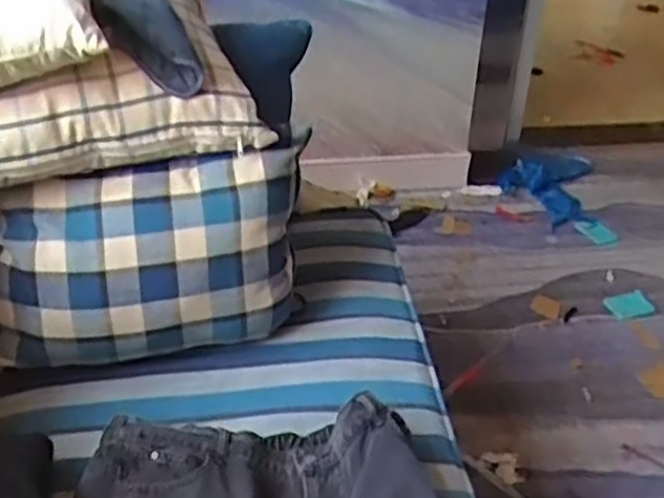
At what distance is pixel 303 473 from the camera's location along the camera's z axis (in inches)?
38.35

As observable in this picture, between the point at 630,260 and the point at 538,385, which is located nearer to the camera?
the point at 538,385

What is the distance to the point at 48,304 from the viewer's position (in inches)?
39.47

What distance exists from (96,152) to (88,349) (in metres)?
0.262

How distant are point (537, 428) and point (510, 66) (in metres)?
1.034

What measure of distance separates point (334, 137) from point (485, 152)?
1.581 feet

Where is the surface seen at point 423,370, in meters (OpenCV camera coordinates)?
(0.136, 0.180, 1.172)

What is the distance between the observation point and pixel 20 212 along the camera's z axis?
0.995 m

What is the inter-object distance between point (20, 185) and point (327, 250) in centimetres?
53.9

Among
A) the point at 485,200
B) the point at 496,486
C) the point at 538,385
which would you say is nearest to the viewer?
the point at 496,486

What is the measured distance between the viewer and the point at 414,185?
2221 millimetres

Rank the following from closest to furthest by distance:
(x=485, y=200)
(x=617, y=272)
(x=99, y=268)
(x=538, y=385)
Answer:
(x=99, y=268), (x=538, y=385), (x=617, y=272), (x=485, y=200)

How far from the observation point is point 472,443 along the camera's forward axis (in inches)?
61.06

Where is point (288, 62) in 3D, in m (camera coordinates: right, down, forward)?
(-0.068, -0.290, 1.224)

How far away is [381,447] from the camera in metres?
0.962

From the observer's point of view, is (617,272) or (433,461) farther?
(617,272)

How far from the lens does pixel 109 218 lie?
99.9 centimetres

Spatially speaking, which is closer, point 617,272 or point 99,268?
point 99,268

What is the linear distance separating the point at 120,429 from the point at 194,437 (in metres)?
0.093

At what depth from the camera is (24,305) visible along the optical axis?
1010mm

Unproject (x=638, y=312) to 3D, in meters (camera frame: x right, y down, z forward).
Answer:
(0.719, 0.149, 1.869)

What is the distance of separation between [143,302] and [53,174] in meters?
0.198

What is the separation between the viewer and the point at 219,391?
1.082 m
